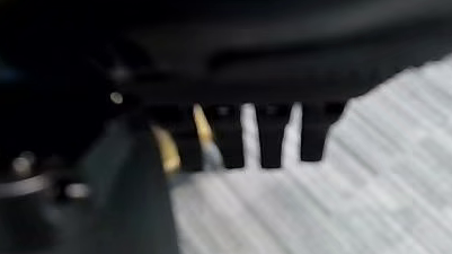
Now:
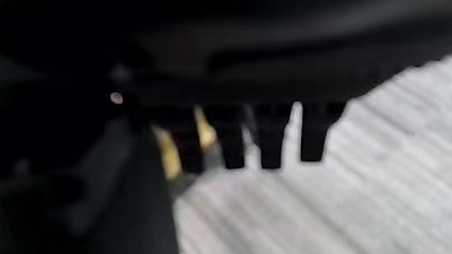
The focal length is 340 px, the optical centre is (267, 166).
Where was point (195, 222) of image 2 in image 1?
hidden
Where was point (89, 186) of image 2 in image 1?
on the gripper
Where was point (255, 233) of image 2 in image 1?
out of view
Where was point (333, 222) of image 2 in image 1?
out of view
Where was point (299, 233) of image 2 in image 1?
out of view
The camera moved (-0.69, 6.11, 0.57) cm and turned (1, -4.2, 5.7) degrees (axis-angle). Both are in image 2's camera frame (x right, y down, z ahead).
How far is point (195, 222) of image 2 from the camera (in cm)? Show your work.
In image 1: hidden, so can't triangulate
Depth ~ 61.2 cm
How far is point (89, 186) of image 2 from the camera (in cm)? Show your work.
In image 1: it moves with the camera, so can't triangulate
Depth ~ 6.1 cm
